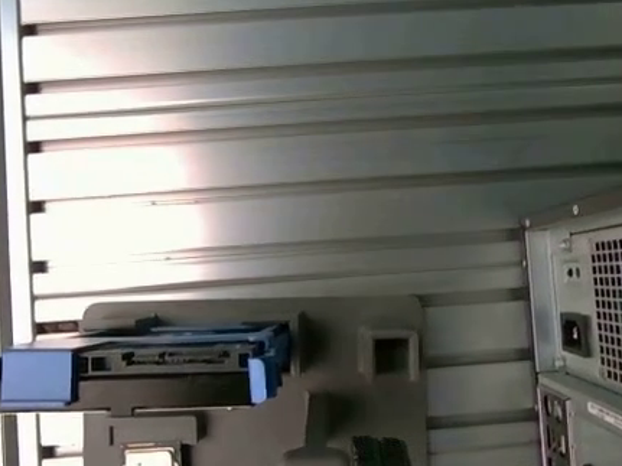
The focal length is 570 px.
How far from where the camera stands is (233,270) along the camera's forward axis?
0.377m

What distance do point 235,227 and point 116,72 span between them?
0.430 ft

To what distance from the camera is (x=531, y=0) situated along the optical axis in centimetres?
38.4

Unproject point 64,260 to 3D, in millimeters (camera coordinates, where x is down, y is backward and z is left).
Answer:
(18, -381, 161)

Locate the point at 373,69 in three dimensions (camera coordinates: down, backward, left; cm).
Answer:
(-10.9, -38.4, -4.2)

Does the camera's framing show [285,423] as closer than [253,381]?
No

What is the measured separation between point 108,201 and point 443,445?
271 millimetres

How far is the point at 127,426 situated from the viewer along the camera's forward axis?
35.3cm

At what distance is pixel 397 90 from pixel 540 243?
13.8 centimetres

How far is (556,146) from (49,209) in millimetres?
340

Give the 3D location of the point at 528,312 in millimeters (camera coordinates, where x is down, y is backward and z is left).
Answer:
(52, -366, -143)

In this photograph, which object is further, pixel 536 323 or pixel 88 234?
pixel 88 234

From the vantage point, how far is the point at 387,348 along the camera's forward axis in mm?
347

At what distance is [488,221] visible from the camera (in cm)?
37.4

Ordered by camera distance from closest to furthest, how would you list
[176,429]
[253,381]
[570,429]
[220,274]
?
[253,381]
[570,429]
[176,429]
[220,274]

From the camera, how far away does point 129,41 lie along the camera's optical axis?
0.390 m

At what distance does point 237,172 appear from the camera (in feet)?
1.251

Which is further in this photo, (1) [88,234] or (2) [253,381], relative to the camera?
(1) [88,234]

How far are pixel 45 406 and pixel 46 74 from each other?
0.842 ft

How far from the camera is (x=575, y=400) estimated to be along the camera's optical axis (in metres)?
0.301

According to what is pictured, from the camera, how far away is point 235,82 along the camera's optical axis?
0.386 meters

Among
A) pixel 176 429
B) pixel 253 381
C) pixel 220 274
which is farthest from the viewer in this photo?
pixel 220 274

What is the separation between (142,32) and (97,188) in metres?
0.109
